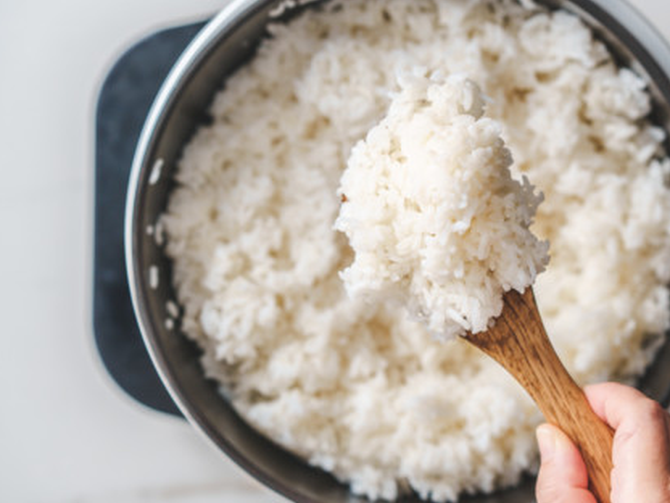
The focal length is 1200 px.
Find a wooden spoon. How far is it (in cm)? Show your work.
Location: (550, 384)
Endpoints: (504, 294), (611, 502)
Size in the image = √((611 − 504)² + (502 − 294)²) = 234 px
Physical size ≈ 9.0 cm
Distance from the camera = focal length × physical size ÷ size in the image = 1200 × 9.0 ÷ 234 = 46.2 cm
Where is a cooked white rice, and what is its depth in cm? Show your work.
Location: (298, 252)
Endpoints: (231, 397), (612, 63)
Size in the image = √((612 − 231)² + (397 − 63)²) = 507 px
Physical size ≈ 23.0 cm
Distance from the camera = focal length × physical size ÷ size in the image = 1200 × 23.0 ÷ 507 = 54.4 cm
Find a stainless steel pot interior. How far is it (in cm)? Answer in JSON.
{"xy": [194, 112], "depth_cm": 54.3}
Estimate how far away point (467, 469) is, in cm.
53.7
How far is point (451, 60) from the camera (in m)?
0.531
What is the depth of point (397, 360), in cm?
55.9
